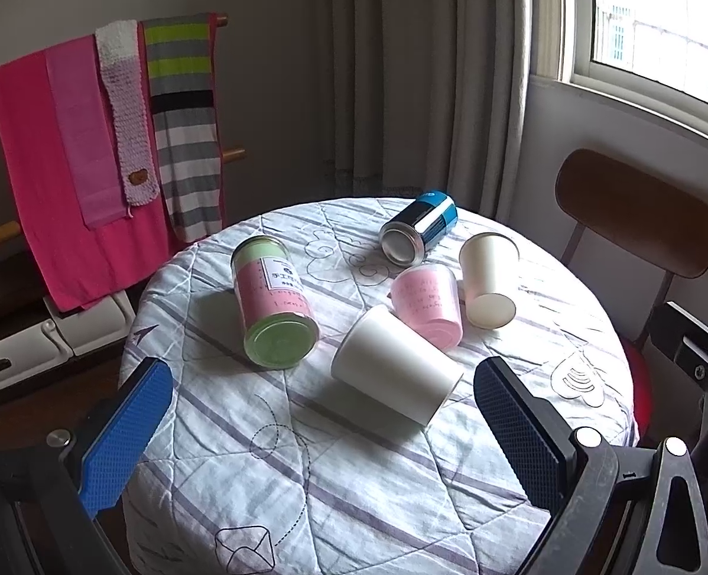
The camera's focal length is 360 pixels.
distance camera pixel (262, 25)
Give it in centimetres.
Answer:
114.4 cm
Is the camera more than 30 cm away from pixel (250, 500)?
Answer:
No
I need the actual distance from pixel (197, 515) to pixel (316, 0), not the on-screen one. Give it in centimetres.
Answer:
171.3 cm
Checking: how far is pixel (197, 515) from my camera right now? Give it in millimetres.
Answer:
203 mm
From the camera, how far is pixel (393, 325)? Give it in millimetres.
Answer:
285 mm
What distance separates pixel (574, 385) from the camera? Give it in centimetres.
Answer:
29.6 cm
